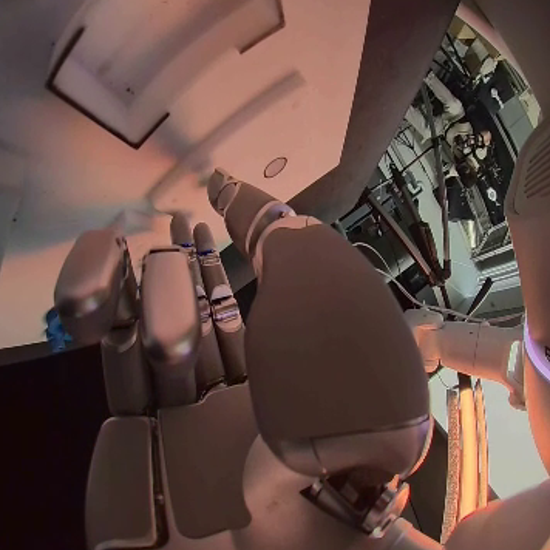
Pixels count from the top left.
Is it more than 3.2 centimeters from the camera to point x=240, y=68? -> Yes
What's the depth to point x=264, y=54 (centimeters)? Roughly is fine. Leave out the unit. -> 8
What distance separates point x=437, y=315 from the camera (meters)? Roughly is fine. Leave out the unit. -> 0.40
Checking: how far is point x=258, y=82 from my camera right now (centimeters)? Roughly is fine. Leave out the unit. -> 9
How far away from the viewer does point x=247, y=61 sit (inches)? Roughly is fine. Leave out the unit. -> 3
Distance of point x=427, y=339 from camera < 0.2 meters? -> No
